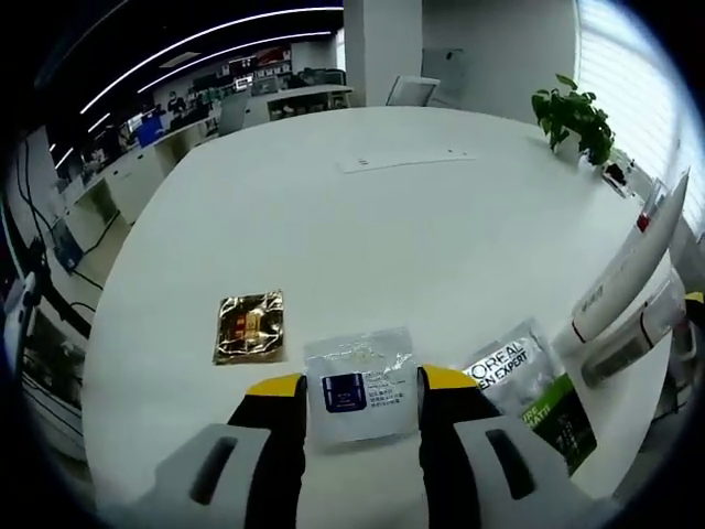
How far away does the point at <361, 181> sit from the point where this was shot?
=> Roughly 13.0 inches from the viewpoint.
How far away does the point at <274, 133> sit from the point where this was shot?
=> Roughly 22.6 inches from the viewpoint.
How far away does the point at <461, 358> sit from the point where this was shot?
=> Roughly 6.0 inches from the viewpoint.
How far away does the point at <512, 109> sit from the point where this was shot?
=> Roughly 67.0 inches from the viewpoint.
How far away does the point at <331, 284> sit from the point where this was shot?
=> Roughly 8.1 inches from the viewpoint.
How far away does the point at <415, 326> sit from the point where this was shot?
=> Roughly 6.9 inches from the viewpoint.
